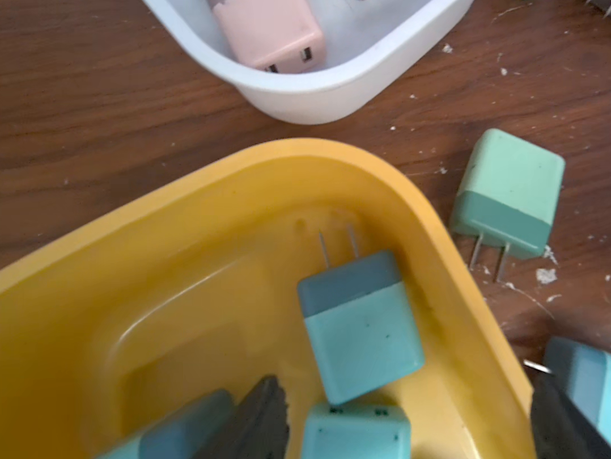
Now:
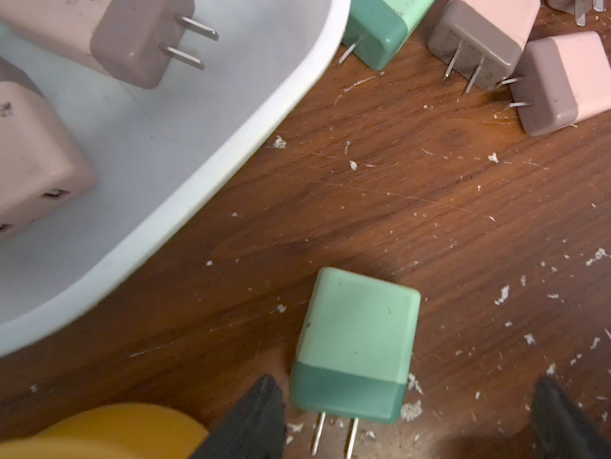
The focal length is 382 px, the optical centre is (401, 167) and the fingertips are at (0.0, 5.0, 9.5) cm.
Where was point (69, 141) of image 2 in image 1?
[316, 23]
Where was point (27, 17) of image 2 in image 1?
out of view
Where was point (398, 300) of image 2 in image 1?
[547, 160]
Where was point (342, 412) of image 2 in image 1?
[497, 235]
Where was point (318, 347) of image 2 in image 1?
[483, 180]
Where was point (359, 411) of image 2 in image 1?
[511, 237]
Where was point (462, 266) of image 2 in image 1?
[596, 165]
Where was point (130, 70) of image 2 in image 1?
out of view
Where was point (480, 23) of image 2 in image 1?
out of view
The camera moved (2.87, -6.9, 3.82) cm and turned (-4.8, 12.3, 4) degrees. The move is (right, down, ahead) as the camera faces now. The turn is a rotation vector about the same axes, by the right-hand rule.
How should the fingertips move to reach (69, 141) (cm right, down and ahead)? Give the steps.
Match in image 1: (316, 23)
Lens distortion: small, but non-square pixels can throw off triangulation
Depth by eye ≈ 13.2 cm
Right of the camera = (x − centre x) × depth / focal length = (69 − 401) × 13.2 / 382 = -11.5 cm
Down from the camera = (y − centre y) × depth / focal length = (141 − 167) × 13.2 / 382 = -0.9 cm
From the fingertips = (right, down, depth) − fingertips = (-11.5, -0.9, 13.2) − (0.0, 5.0, 9.5) = (-11.5, -5.9, 3.7) cm
Would the fingertips close on that exact spot? no
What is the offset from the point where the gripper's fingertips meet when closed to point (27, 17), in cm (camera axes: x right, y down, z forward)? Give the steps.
Match in image 1: out of view, so can't triangulate
Depth by eye ≈ 12.4 cm
Right of the camera ≈ -12.2 cm
Down from the camera ≈ -4.6 cm
From the fingertips = (right, down, depth) − fingertips = (-12.2, -4.6, 12.4) − (0.0, 5.0, 9.5) = (-12.2, -9.6, 2.9) cm
Would the fingertips close on that exact spot? no
